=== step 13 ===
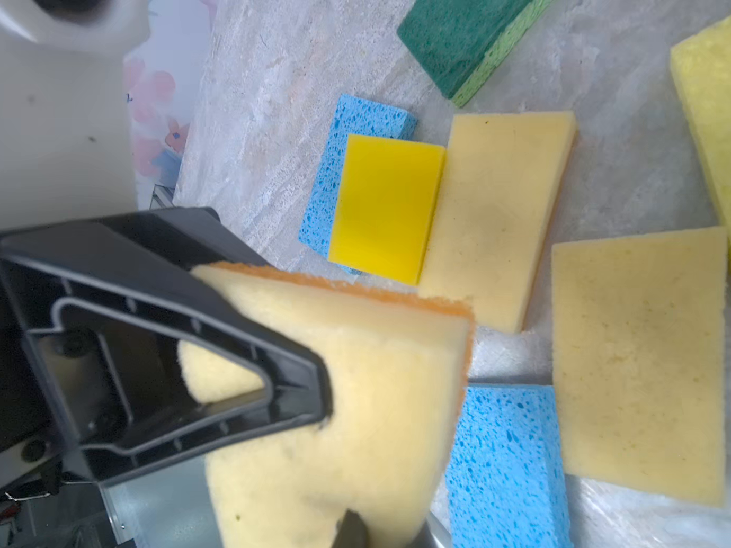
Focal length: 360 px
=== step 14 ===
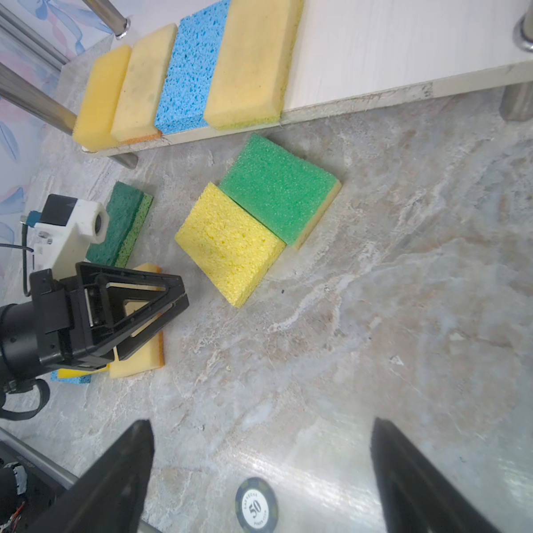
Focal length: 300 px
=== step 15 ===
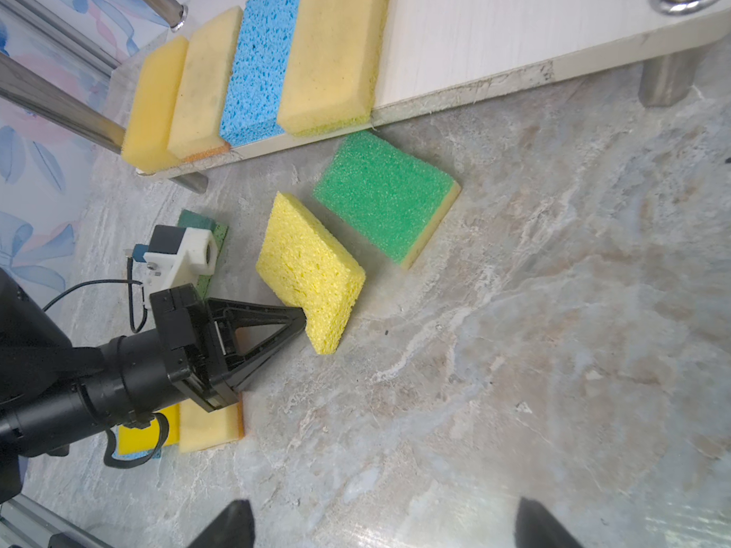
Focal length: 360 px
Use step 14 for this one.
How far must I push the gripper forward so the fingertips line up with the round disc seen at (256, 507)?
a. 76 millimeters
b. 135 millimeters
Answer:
a
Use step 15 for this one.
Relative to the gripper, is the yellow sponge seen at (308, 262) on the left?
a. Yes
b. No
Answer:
a
